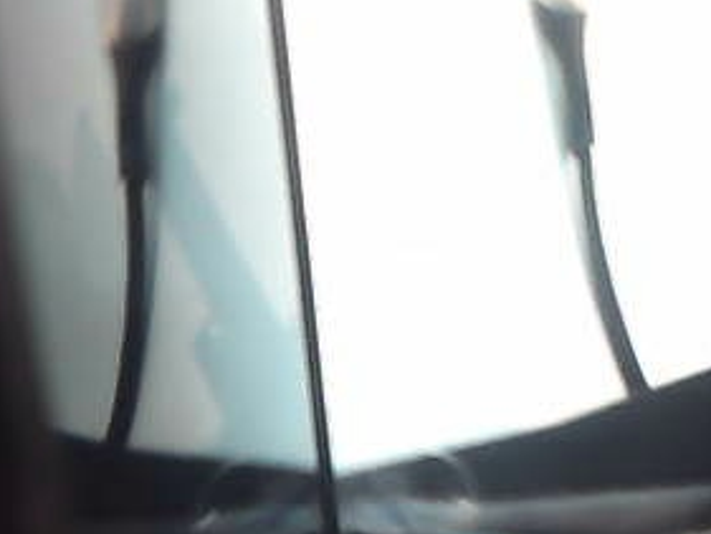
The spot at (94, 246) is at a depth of 5.1 in.
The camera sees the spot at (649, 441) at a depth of 5.1 in.
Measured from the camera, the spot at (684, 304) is 9.4 in away.
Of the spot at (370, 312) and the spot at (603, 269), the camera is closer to the spot at (370, 312).
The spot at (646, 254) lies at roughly 9.0 in from the camera.
